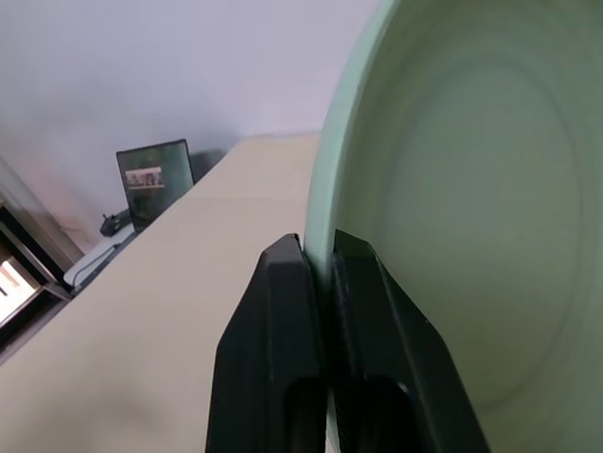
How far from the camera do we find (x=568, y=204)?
17.2cm

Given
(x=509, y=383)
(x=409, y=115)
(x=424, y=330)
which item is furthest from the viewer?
(x=509, y=383)

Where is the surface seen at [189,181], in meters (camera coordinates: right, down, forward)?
(-0.238, -0.096, 0.965)

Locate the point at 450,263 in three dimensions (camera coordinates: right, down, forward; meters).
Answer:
(0.043, 0.011, 0.137)

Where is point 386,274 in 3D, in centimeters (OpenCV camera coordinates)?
(1.3, 0.8, 7.5)

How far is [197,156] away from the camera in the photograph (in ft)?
3.413

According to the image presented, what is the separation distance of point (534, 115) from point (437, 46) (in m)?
0.053

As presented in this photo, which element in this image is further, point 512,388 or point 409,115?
point 512,388

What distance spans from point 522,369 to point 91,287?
2.183 feet

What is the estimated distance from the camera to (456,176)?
13.6 centimetres

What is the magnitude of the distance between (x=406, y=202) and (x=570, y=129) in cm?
8.2

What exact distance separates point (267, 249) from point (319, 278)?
0.033 ft

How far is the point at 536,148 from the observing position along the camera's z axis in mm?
159

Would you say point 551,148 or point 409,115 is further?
point 551,148

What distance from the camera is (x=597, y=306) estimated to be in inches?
7.07

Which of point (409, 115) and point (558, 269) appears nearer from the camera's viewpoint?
point (409, 115)

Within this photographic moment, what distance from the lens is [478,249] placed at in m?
0.145

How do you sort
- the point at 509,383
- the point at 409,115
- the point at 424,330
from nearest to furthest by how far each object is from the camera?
the point at 424,330, the point at 409,115, the point at 509,383

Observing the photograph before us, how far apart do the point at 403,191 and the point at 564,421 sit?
0.102 m

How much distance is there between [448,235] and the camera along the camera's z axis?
13.6 cm

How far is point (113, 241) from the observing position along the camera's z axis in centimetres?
114.9

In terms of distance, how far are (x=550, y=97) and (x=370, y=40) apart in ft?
0.349

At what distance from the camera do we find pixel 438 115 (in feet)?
0.429
